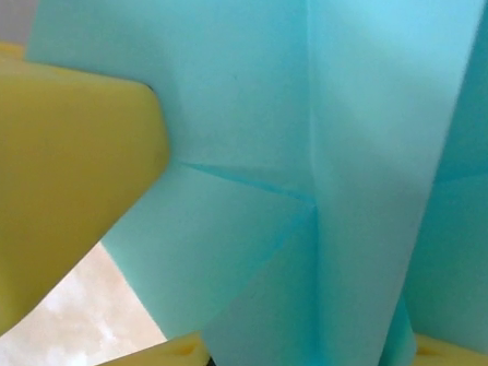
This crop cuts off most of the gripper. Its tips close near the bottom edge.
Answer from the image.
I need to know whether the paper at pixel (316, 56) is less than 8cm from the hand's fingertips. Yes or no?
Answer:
Yes
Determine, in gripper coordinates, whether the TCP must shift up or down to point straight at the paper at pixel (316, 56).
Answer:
Up
